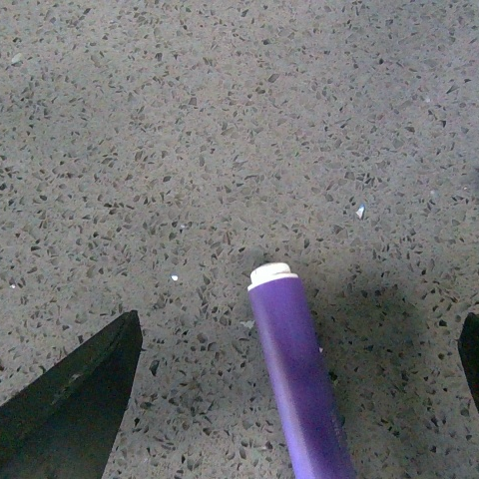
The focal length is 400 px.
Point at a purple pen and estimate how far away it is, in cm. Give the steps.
Pixel: (302, 388)
Edge pixels: (272, 381), (325, 367)
Span in the image = sqrt((325 - 272)^2 + (381 - 367)^2) = 55 px
Actual span ≈ 1.5 cm
Distance from the camera = focal length * actual span / span in the image = 400 * 1.5 / 55 = 10.9 cm
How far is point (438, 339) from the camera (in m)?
0.115
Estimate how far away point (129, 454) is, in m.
0.113
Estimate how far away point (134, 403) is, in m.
0.117
